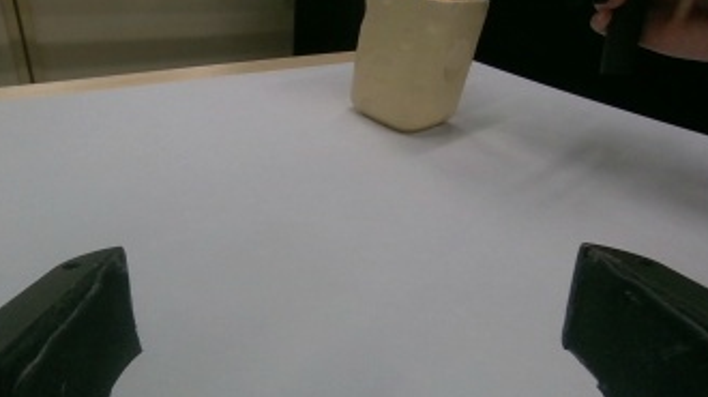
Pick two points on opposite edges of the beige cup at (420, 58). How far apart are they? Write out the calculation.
Physical size ≈ 9.6 cm
Opposite edges: (359, 47), (469, 68)
Apparent size = √((469 − 359)² + (68 − 47)²) = 112 px
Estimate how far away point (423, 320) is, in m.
0.22
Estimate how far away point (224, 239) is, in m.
0.25
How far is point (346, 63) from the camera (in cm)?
58.1
